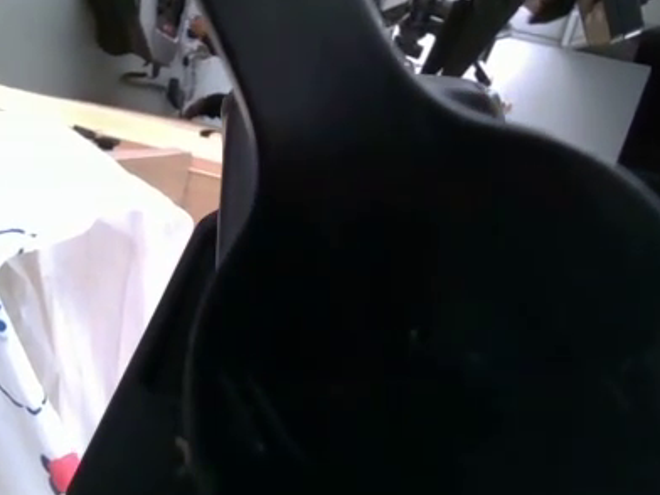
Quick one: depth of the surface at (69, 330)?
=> 38.9 cm
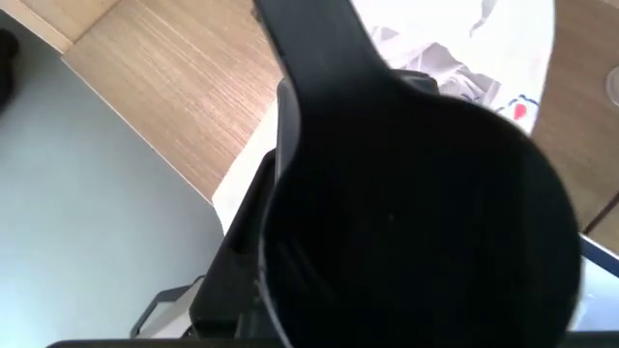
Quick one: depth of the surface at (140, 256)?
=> 103.4 cm
